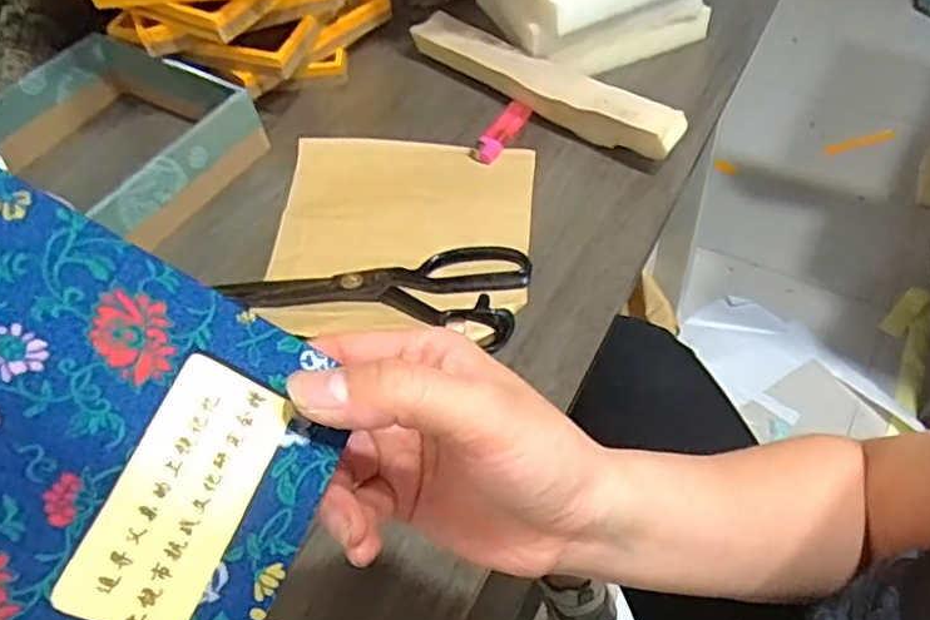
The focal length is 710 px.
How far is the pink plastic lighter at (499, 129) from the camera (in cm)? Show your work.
Edges: (526, 104), (477, 161)
Actual span across the view: about 6.7 cm
Apparent span = sqrt((526 - 477)^2 + (161 - 104)^2) = 75 px
Distance from the camera = focal length * actual span / apparent span = 710 * 6.7 / 75 = 63.4 cm
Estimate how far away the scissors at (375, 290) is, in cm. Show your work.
Edges: (219, 285), (511, 337)
Actual span across the view: about 22.6 cm
Apparent span = sqrt((511 - 219)^2 + (337 - 285)^2) = 297 px
Distance from the camera = focal length * actual span / apparent span = 710 * 22.6 / 297 = 54.0 cm
